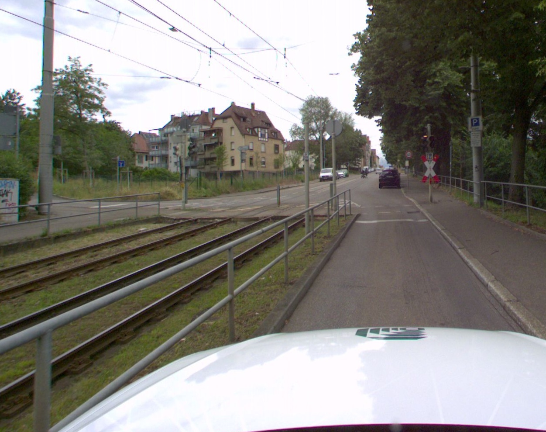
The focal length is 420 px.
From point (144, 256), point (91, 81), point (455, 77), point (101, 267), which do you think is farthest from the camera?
point (91, 81)

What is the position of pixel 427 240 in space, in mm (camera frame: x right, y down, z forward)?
(3372, 565, 8836)

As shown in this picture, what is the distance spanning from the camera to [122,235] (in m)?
15.5

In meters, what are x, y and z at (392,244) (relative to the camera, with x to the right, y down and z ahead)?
(2.51, 0.61, 8.60)

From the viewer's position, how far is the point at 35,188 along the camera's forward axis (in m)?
18.4

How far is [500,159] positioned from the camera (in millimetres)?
19594

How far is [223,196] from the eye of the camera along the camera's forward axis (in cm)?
3254

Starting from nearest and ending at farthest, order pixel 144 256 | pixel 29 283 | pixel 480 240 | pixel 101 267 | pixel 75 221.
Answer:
pixel 480 240 → pixel 29 283 → pixel 101 267 → pixel 144 256 → pixel 75 221

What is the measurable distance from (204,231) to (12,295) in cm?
709

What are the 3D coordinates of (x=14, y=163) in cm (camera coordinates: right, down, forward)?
(-831, -190, 1702)

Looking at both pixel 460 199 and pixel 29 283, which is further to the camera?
pixel 460 199

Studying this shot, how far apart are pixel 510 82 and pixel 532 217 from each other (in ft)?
11.4

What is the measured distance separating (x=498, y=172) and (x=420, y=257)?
15.3 m

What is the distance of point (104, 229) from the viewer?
51.8 ft

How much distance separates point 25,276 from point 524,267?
9578 mm

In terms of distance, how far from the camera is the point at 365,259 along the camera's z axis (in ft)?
24.2

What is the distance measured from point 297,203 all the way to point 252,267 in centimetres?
1326

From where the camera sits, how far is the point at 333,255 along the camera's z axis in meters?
7.92

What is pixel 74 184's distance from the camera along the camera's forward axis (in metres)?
44.4

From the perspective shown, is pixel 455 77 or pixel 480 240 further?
pixel 455 77

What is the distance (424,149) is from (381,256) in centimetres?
2963

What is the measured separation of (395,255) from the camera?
24.3 feet

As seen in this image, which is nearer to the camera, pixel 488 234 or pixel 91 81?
pixel 488 234
